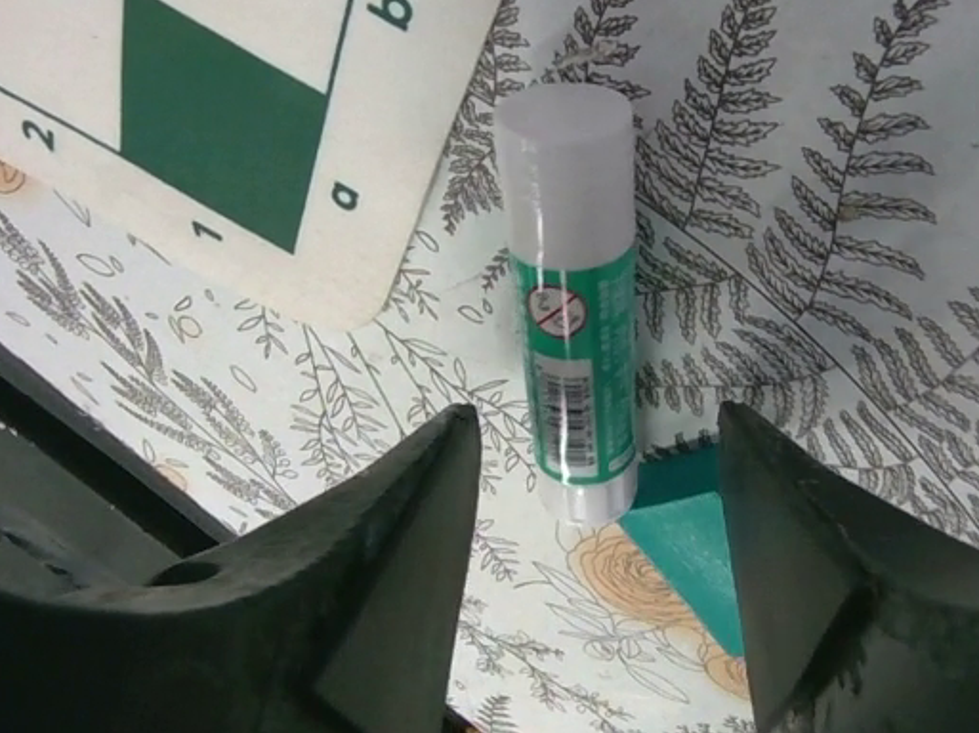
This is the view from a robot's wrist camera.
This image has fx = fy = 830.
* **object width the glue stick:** 18 millimetres.
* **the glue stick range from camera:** 112 millimetres.
